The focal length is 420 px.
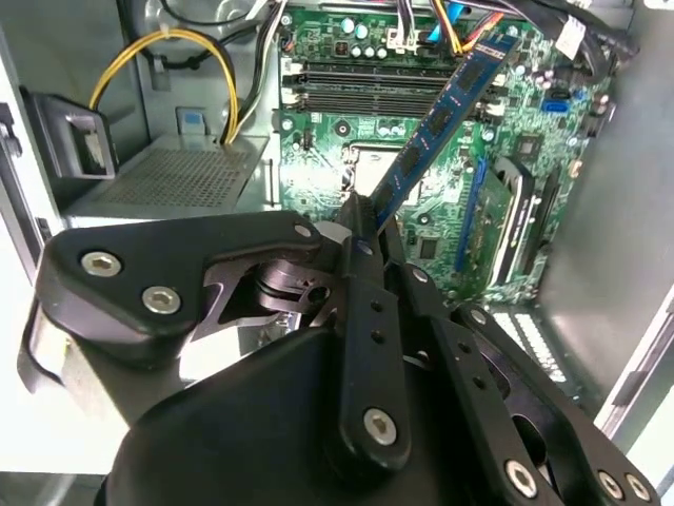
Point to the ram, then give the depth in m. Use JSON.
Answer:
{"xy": [442, 117], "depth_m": 0.140}

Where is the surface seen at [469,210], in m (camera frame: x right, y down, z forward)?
(0.112, -0.033, 0.349)

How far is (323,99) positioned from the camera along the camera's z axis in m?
0.311

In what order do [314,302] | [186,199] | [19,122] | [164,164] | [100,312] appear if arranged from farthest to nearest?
[164,164], [186,199], [19,122], [314,302], [100,312]

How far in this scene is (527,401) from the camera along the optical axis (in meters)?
0.100

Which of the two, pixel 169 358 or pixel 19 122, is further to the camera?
pixel 19 122

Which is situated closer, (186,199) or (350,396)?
(350,396)

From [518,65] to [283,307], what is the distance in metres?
0.276

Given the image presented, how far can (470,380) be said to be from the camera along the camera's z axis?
0.084m

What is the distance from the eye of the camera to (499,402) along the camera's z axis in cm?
8.2

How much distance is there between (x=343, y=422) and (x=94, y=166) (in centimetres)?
19.2

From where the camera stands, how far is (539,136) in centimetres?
32.3

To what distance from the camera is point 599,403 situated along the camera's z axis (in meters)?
0.304

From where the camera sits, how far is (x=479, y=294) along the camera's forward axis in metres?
0.322

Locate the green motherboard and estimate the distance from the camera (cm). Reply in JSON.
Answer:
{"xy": [348, 170], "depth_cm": 33.9}

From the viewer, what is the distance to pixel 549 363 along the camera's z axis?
34.6 centimetres

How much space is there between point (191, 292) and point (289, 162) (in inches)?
10.87

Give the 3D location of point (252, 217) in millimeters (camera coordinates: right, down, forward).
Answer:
(-21, -8, 107)

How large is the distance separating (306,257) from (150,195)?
6.29 inches
